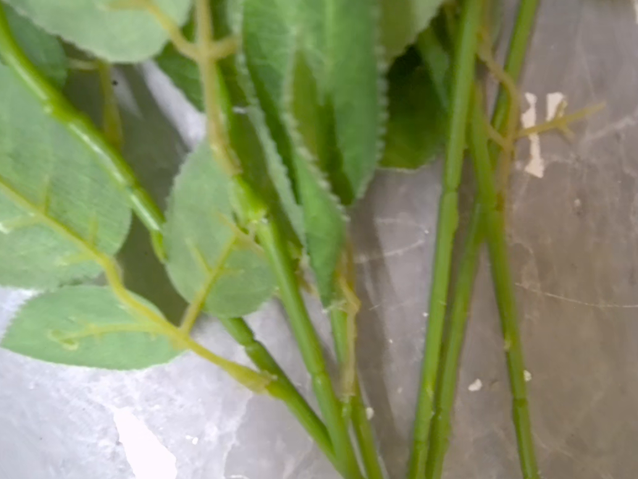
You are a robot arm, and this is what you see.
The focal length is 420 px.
Taking depth into account, the spot at pixel column 579, row 439 and the spot at pixel column 52, row 33 are 189 mm apart.
The photo places the spot at pixel column 266, row 257 at a depth of 99 mm.
Between the spot at pixel column 126, row 34 and the spot at pixel column 171, row 420, the one that comes first in depth is the spot at pixel column 126, row 34.
